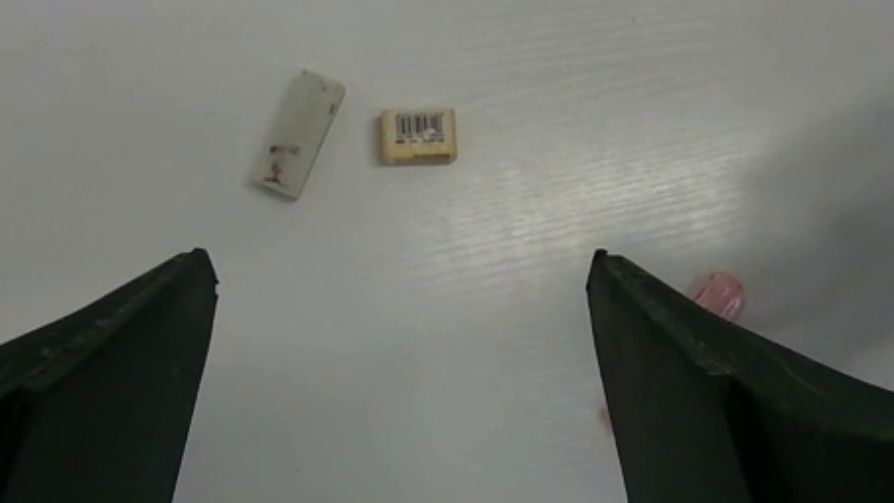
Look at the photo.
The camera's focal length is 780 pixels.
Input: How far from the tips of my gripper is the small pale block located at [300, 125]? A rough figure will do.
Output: Around 0.19 m, I'd say.
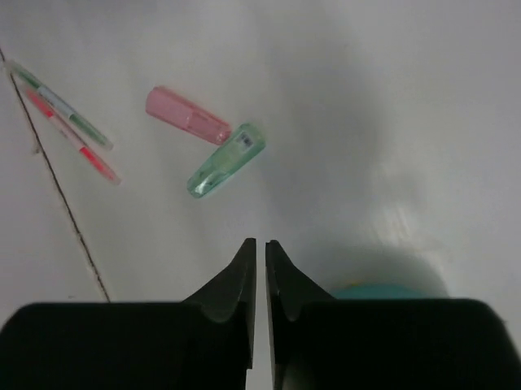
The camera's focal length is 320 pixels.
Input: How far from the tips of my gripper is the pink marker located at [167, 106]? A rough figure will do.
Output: Around 0.20 m, I'd say.
